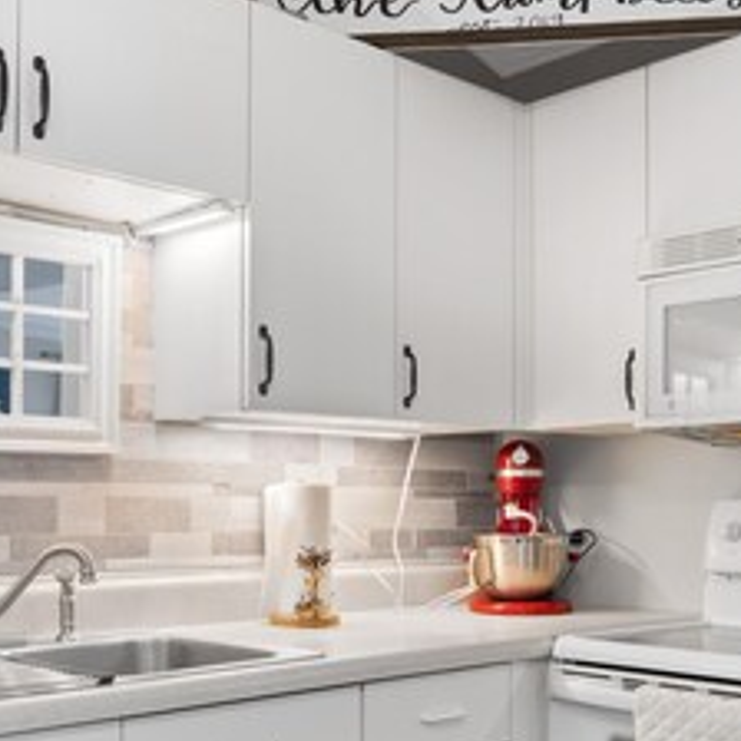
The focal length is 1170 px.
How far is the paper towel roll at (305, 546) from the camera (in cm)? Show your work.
Edge pixels: (296, 479), (302, 628)
True span ≈ 32.9 cm
Span in pixels = √((302 − 296)² + (628 − 479)²) = 149 px
Depth = focal length × true span ÷ span in pixels = 1170 × 32.9 ÷ 149 = 258.3 cm
